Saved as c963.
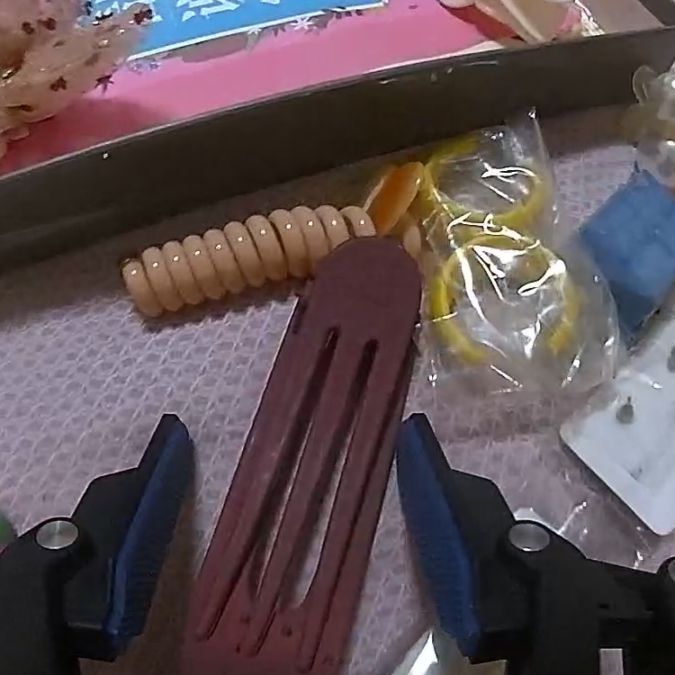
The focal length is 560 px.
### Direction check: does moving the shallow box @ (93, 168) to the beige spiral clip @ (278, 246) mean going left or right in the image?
right

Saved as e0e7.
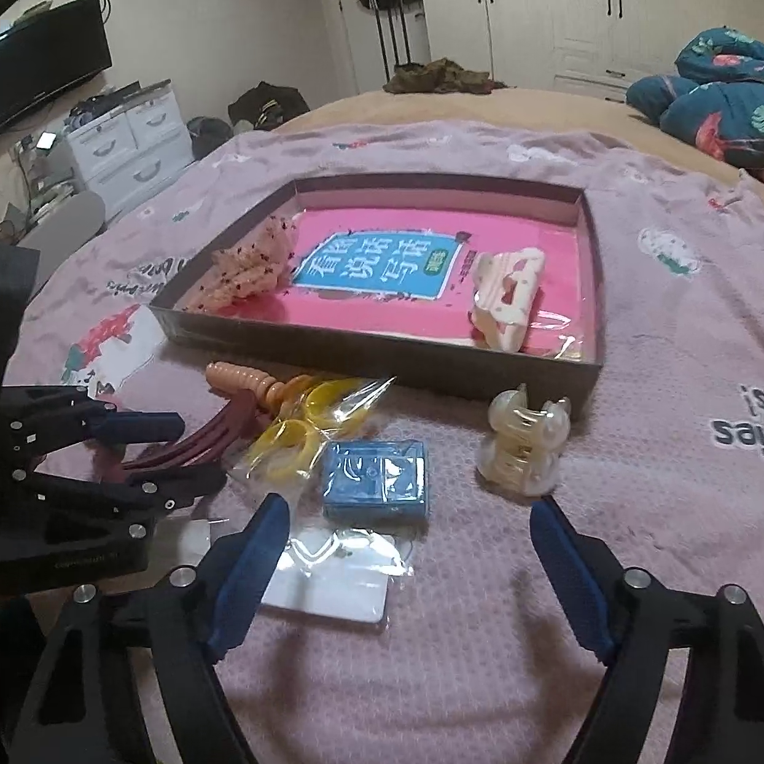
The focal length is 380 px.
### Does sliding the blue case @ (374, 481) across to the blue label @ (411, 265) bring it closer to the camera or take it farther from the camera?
farther

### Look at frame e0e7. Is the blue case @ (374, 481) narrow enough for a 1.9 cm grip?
No.

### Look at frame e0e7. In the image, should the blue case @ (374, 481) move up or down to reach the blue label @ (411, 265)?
up

